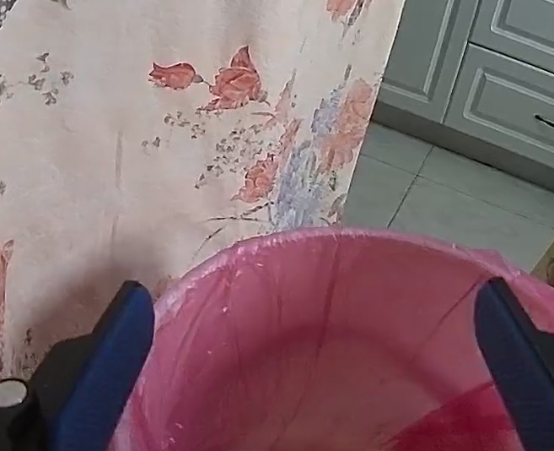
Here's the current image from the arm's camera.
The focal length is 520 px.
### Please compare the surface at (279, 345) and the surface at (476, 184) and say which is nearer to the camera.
surface at (279, 345)

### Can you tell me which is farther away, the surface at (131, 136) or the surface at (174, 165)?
surface at (174, 165)

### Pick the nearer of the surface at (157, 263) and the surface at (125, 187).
surface at (125, 187)

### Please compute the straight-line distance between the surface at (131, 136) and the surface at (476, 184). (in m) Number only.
1.601

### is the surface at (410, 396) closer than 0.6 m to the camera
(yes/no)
yes

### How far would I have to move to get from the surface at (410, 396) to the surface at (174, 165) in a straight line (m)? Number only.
0.224

